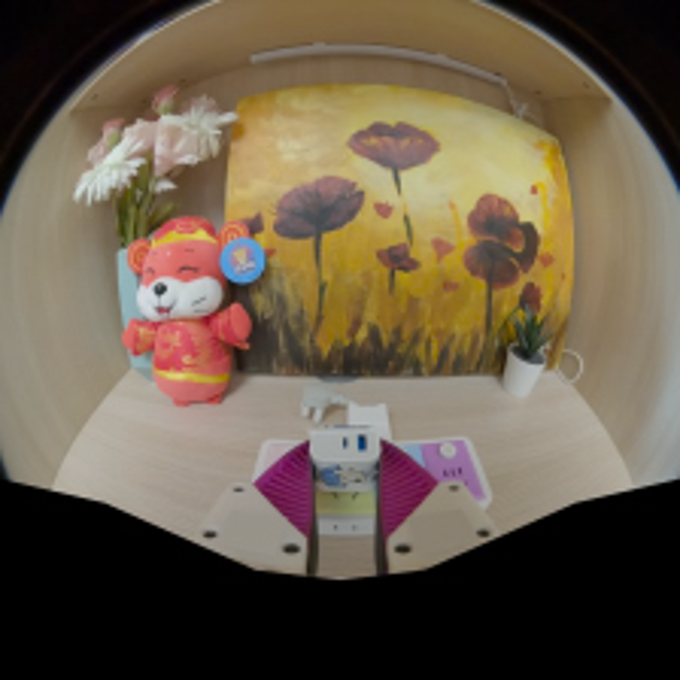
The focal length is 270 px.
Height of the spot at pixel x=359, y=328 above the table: 71mm.
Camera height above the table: 216mm.
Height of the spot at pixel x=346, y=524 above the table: 29mm.
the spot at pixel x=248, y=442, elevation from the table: 0mm.
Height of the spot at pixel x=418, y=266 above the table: 144mm.
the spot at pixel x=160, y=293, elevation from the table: 151mm.
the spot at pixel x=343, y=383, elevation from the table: 0mm.
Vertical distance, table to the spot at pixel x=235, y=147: 308mm.
